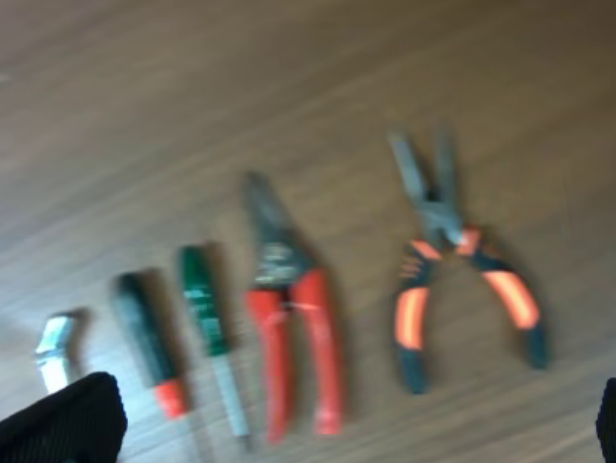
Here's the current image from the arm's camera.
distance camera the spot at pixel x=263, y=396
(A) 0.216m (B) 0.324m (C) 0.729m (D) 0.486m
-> B
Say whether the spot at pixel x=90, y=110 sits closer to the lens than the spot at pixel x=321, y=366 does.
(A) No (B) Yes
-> A
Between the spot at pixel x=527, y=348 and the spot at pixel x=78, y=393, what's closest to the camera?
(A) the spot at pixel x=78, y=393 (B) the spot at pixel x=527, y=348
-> A
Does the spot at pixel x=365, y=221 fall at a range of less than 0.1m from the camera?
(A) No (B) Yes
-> A
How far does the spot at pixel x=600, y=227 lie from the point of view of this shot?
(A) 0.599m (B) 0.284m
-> B
